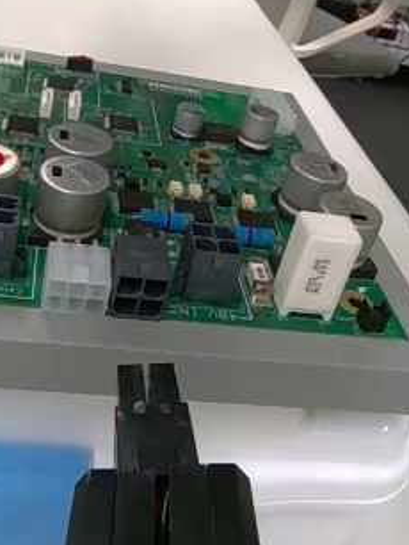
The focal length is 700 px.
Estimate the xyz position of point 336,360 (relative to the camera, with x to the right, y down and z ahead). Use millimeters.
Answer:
(31, 20, 168)

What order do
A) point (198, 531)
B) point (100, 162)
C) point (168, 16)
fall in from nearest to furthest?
point (198, 531) < point (100, 162) < point (168, 16)

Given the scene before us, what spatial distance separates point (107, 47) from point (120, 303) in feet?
2.07

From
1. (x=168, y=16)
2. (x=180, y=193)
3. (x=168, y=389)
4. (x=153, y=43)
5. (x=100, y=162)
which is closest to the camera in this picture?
(x=168, y=389)

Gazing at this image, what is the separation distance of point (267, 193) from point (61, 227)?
7.6 cm

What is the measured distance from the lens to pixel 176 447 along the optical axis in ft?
0.38

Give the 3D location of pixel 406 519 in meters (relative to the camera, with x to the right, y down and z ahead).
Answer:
(0.093, 0.112, 0.342)

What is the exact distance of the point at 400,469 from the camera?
0.22 metres

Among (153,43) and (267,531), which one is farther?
(153,43)

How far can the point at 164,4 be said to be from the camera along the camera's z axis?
2.969 ft

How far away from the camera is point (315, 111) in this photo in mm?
734

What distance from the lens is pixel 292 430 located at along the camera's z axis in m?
0.20

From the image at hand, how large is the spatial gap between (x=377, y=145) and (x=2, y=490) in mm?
2902

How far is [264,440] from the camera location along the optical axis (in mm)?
201

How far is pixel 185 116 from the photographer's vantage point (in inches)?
9.28

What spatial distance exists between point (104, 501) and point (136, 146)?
0.482 ft

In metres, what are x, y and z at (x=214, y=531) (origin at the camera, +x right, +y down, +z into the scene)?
(0.001, 0.033, 0.096)

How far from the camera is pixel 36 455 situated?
186mm

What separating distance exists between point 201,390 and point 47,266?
4.5 centimetres

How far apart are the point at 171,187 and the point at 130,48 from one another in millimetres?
585

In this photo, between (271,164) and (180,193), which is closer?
(180,193)

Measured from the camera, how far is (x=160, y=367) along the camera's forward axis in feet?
0.43

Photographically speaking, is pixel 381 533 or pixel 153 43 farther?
pixel 153 43
